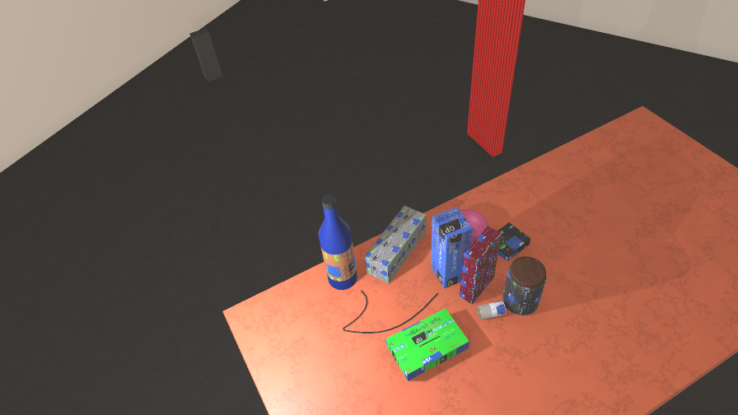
the spot at 174,276 z-depth = 2.6 m
the spot at 486,172 distance to camera = 2.9 m
distance from the spot at 513,256 to the spot at 464,209 = 0.2 m
nearer of the spot at 464,209 and the box at pixel 427,344 = The box at pixel 427,344
depth of the spot at 513,256 = 1.4 m
